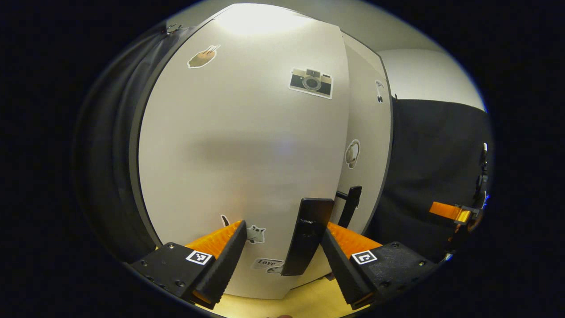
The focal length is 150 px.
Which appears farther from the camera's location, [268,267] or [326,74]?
[268,267]

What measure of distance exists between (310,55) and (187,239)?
272mm

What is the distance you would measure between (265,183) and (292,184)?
2.5cm

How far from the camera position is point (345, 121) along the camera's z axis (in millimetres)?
129

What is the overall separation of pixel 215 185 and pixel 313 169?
9.1 cm

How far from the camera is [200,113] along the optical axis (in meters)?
0.102

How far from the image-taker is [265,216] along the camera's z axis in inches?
5.03

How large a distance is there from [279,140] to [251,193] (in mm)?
59

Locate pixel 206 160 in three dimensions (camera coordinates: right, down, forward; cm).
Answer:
(-6.5, 0.1, 11.0)

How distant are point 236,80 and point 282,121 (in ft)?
0.201

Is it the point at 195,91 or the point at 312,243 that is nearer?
the point at 195,91

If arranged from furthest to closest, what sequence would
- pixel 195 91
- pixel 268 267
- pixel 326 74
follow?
pixel 268 267 → pixel 326 74 → pixel 195 91

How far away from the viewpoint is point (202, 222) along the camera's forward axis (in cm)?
11.5

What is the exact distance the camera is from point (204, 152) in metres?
0.108

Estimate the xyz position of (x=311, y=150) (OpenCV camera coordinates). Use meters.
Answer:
(0.026, -0.009, 0.127)

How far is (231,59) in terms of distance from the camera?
3.88 inches

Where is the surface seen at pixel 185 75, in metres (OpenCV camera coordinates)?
(-0.094, -0.093, 0.091)

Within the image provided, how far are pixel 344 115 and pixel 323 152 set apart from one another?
5.0 centimetres

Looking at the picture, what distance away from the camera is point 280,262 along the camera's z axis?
14.0 centimetres

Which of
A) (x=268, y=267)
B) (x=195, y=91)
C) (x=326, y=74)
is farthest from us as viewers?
(x=268, y=267)

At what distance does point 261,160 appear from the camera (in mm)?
120

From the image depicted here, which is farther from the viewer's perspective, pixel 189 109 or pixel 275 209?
pixel 275 209

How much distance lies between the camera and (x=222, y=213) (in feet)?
0.390
